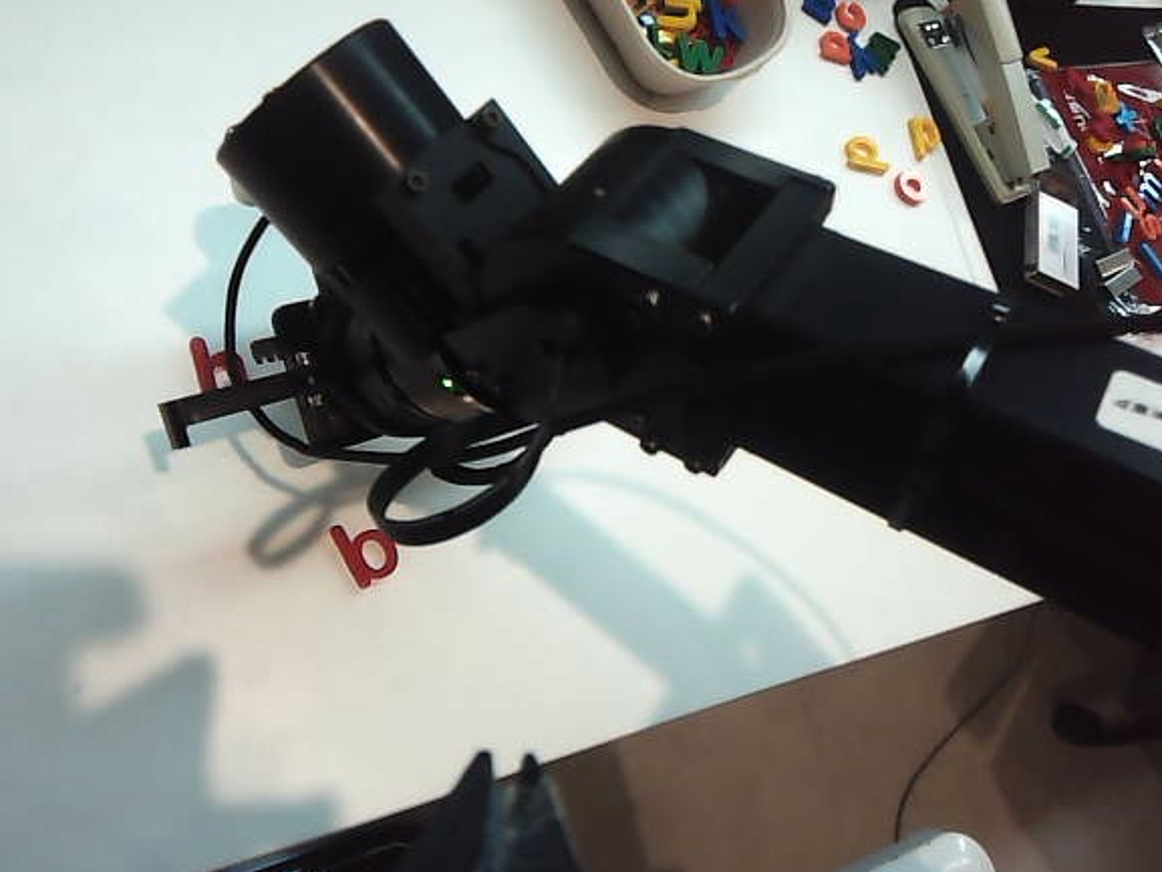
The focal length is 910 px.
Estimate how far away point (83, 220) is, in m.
0.419
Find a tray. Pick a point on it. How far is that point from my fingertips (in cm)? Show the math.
Where the fingertips would meet: pixel (503, 787), depth ≈ 9.5 cm
Tray: pixel (643, 39), depth ≈ 52.1 cm
Ahead = object depth − fingertip depth = 52.1 − 9.5 = 42.6 cm
Right of the fingertips ≈ 3.8 cm
Down from the fingertips ≈ -25.5 cm
Straight-line distance = √(ahead² + right² + down²) = √(42.6² + 3.8² + (-25.5)²) = 49.8 cm
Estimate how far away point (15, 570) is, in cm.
37.1
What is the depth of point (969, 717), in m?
1.494
